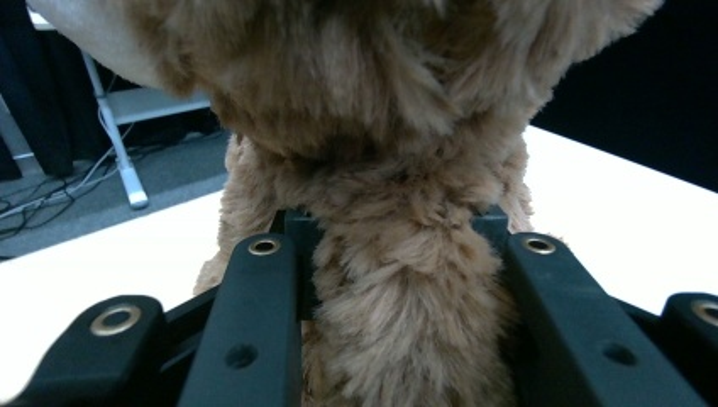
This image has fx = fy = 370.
The distance between the lens and the fur located at (398, 297) is 7.2 centimeters.
The range from the camera to the spot at pixel (654, 290) is 37.8 centimeters.
Between the spot at pixel (148, 290) and the spot at pixel (83, 70), the lens is nearest to the spot at pixel (148, 290).
